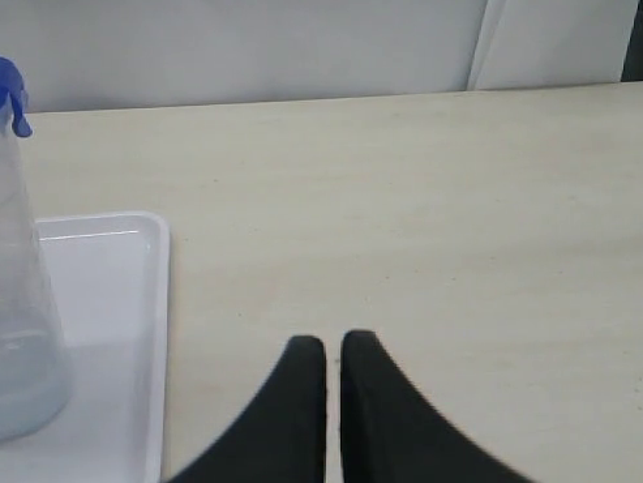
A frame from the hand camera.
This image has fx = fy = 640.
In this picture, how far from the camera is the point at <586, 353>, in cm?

roughly 39.2 centimetres

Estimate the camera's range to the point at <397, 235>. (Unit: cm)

roughly 49.1 centimetres

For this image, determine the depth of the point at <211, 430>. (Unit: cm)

roughly 33.8 centimetres

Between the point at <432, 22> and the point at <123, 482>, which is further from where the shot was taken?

the point at <432, 22>

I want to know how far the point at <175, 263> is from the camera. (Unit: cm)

roughly 45.4 centimetres

